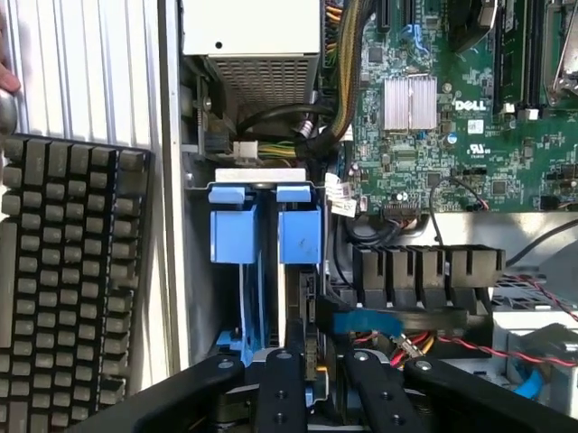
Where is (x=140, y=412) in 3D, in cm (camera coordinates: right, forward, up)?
(-3.3, 7.7, -4.2)

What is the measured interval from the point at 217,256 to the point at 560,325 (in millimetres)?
189

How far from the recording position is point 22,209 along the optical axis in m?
0.307

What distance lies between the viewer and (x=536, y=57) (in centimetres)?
28.9

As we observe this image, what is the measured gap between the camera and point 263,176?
0.574 feet

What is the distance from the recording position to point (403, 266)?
0.797 feet

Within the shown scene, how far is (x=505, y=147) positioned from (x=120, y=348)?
0.384 m

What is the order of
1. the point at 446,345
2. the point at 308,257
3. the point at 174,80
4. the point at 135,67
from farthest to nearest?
the point at 135,67 → the point at 446,345 → the point at 308,257 → the point at 174,80

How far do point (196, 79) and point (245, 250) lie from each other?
9.3 centimetres

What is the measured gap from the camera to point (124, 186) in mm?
310

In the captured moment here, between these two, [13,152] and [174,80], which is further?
[13,152]

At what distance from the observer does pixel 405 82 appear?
0.298m

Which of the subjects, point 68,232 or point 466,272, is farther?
point 68,232

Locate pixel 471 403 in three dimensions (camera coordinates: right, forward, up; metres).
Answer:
(0.043, 0.083, -0.043)

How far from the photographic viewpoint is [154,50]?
12.84 inches

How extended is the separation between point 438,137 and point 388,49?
0.087 metres

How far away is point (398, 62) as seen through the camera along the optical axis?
0.302m

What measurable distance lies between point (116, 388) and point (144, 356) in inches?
1.47

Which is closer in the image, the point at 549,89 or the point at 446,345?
the point at 446,345

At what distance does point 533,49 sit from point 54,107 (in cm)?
42.0

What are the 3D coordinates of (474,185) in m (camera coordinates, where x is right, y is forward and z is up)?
(0.164, 0.312, 0.031)

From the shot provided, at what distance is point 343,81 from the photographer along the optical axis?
22.9 centimetres

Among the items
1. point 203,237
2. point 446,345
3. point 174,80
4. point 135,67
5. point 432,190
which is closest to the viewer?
point 174,80
